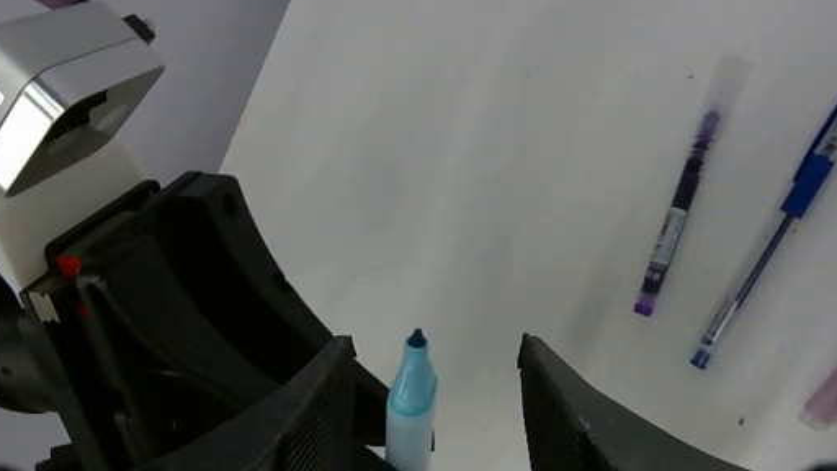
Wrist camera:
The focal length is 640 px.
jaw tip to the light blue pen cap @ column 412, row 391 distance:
0.051 m.
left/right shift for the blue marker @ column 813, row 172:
0.173 m right.
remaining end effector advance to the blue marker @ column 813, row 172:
0.140 m.
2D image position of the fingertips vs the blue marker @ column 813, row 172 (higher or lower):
Lower.
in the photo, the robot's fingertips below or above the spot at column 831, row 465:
Above.
